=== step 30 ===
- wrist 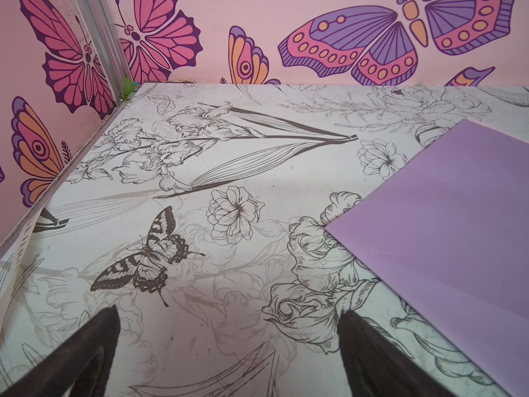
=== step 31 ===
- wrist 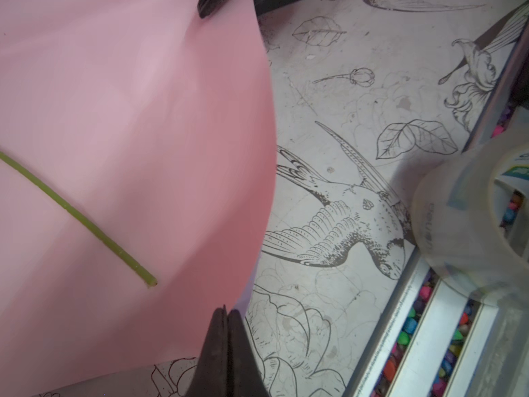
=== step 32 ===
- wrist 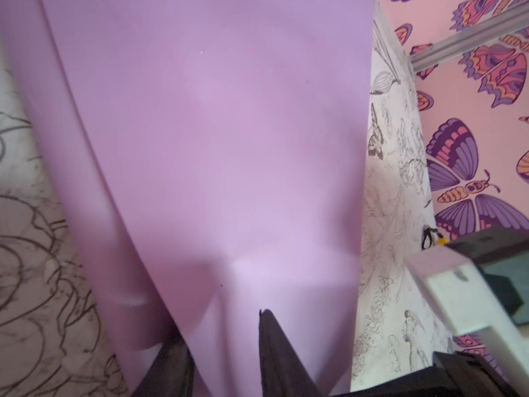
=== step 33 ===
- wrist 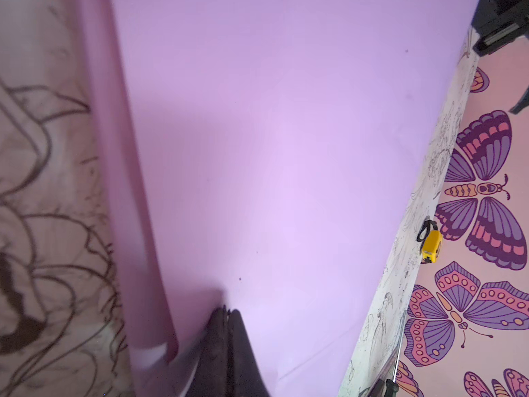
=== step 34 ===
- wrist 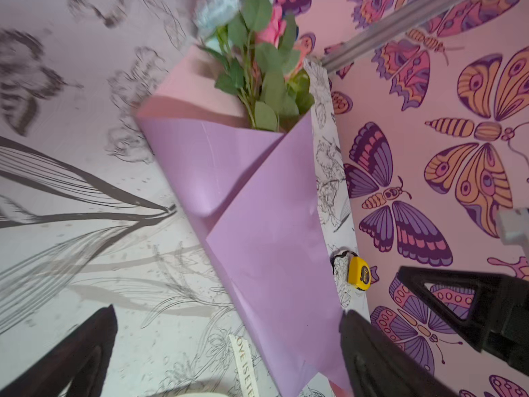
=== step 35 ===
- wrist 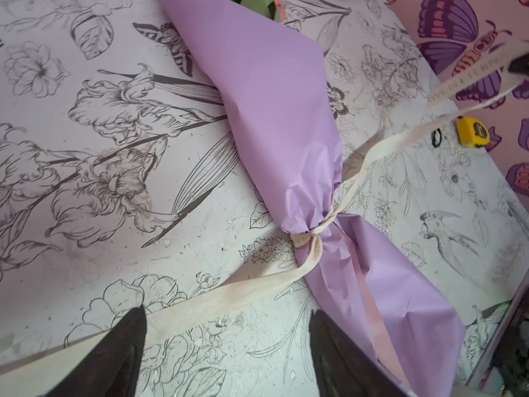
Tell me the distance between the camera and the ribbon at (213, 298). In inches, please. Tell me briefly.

I'd say 9.0 in.

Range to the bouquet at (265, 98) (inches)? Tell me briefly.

About 9.4 in from the camera.

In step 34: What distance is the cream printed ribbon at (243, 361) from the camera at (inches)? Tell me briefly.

It's about 11.6 in away.

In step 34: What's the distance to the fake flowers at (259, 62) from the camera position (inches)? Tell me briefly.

It's roughly 12.3 in from the lens.

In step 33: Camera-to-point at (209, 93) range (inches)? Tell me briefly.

It's about 2.4 in away.

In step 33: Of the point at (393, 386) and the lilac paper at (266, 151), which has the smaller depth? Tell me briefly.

The nearer one is the lilac paper at (266, 151).

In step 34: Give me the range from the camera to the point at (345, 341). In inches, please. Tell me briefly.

Looks like 3.9 in.

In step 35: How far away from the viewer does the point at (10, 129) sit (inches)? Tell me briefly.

Roughly 7.0 in.

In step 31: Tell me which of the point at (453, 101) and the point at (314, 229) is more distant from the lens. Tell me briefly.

the point at (453, 101)

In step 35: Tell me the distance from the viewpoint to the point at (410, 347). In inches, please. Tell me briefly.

10.8 in.

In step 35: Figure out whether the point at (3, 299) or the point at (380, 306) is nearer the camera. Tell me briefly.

The point at (3, 299) is closest.

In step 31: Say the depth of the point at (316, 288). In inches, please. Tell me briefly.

7.1 in, roughly.

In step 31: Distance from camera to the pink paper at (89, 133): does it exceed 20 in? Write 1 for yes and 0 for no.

0

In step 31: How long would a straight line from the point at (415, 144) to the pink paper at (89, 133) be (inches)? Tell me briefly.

Roughly 10.7 in.

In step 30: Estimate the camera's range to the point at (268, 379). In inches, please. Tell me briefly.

Roughly 5.8 in.

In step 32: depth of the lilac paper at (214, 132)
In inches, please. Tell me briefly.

4.1 in from the camera.

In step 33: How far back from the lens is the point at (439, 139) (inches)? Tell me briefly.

Close to 17.1 in.

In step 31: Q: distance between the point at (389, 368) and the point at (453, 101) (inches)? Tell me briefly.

Estimated: 8.2 in.

